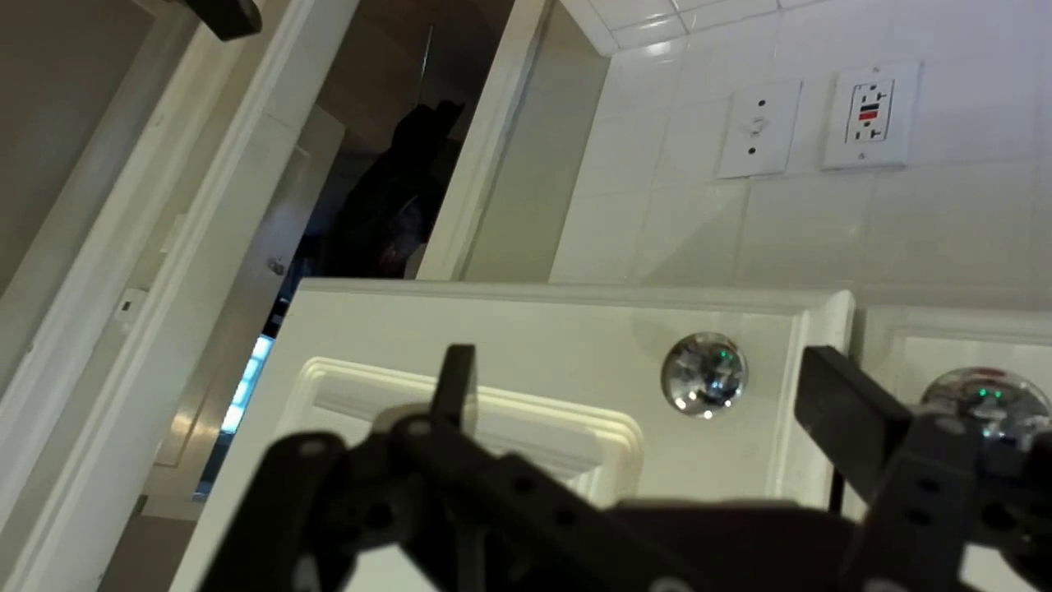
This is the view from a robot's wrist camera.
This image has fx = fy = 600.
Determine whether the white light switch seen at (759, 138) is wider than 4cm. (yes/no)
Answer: Yes.
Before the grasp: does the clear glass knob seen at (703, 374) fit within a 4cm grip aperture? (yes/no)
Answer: Yes.
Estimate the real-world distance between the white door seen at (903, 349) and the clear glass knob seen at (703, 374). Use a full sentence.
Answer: The vector from the white door seen at (903, 349) to the clear glass knob seen at (703, 374) has a length of 6.6cm.
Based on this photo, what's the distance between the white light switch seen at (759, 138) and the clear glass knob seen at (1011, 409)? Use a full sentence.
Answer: From the white light switch seen at (759, 138) to the clear glass knob seen at (1011, 409) it is 52.8cm.
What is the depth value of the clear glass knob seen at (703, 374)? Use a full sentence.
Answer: The range from the camera to the clear glass knob seen at (703, 374) is 21.2cm.
